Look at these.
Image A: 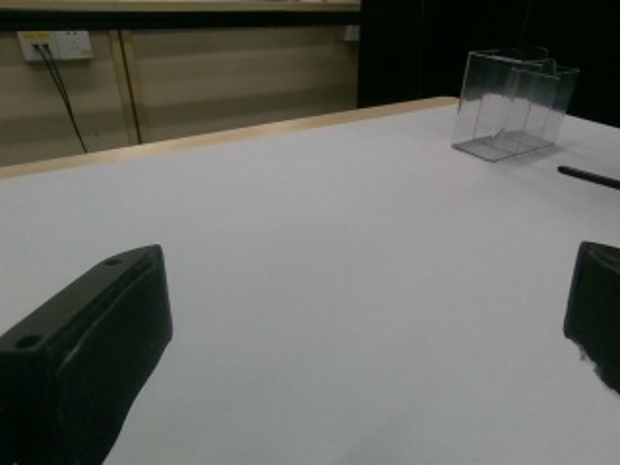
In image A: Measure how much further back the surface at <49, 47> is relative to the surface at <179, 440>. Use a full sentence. The extra depth of the surface at <49, 47> over the surface at <179, 440> is 104.9 cm.
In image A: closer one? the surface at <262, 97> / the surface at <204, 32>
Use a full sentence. Checking the surface at <262, 97> against the surface at <204, 32>, the one with less depth is the surface at <204, 32>.
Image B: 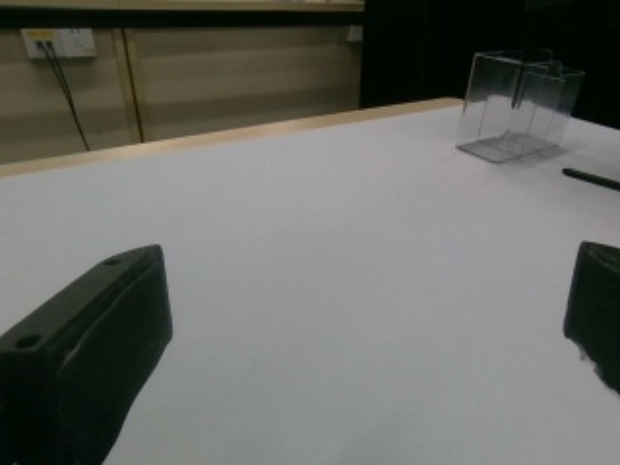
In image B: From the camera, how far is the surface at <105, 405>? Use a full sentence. The surface at <105, 405> sits 6.9 cm from the camera.
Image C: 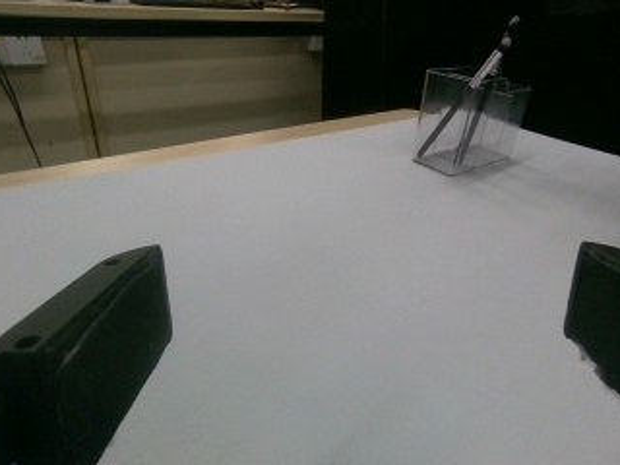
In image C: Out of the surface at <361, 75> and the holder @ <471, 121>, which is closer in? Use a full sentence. Between the holder @ <471, 121> and the surface at <361, 75>, the nearer to the camera turns out to be the holder @ <471, 121>.
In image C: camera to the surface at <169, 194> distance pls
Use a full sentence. The surface at <169, 194> appears at a camera distance of 37.5 cm.
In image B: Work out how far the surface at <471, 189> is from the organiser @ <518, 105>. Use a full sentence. Measured in 3D, the distance from the surface at <471, 189> to the organiser @ <518, 105> is 10.6 cm.
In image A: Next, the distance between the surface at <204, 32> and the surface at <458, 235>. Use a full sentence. The vector from the surface at <204, 32> to the surface at <458, 235> has a length of 143.3 cm.
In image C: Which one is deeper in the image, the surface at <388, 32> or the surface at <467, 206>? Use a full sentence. When the surface at <467, 206> and the surface at <388, 32> are compared by camera distance, the farther is the surface at <388, 32>.
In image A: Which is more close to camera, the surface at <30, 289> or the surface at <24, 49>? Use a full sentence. Weighing the surface at <30, 289> against the surface at <24, 49> for camera distance, the nearer is the surface at <30, 289>.
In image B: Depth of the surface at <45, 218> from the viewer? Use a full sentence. The surface at <45, 218> appears at a camera distance of 30.9 cm.
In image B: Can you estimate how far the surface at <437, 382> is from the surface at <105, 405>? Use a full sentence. Between the surface at <105, 405> and the surface at <437, 382>, the distance is 16.0 cm.
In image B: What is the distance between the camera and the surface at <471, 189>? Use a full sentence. Looking through the camera, the surface at <471, 189> is about 38.0 cm away.
